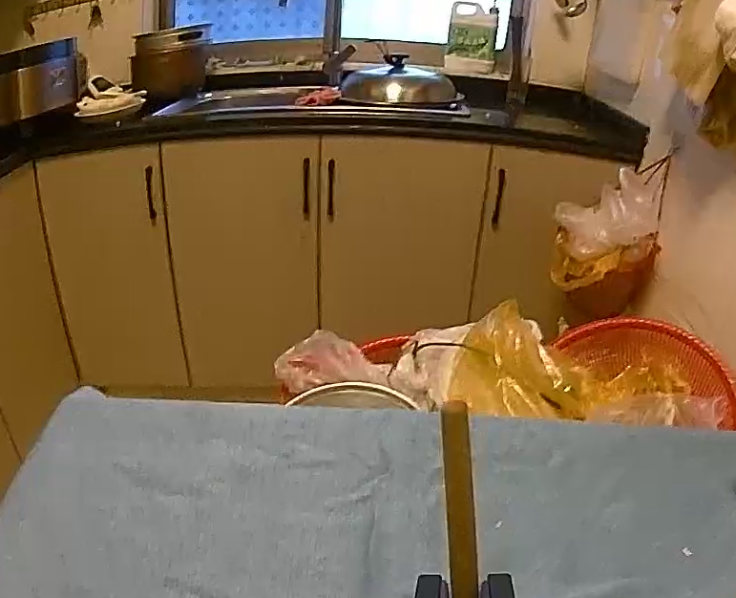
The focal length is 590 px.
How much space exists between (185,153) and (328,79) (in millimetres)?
533

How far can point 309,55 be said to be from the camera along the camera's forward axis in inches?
68.53

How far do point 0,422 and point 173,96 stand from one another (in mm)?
940

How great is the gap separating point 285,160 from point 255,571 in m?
1.06

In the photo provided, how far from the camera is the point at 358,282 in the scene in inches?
55.30

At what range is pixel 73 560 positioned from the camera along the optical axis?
32.2 cm

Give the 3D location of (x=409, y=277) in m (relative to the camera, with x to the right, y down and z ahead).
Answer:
(0.095, -0.051, 1.389)

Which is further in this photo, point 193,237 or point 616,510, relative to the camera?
point 193,237

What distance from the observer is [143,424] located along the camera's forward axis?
44.3 centimetres

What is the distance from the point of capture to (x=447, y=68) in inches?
66.54

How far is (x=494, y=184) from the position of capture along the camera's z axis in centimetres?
126.9

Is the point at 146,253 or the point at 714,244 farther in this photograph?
the point at 146,253

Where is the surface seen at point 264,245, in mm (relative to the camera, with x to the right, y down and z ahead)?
(-242, -130, 1369)

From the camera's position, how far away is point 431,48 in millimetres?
1732

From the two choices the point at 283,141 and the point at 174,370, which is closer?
the point at 283,141

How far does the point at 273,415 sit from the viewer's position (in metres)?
0.46

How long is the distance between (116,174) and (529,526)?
125.4 centimetres
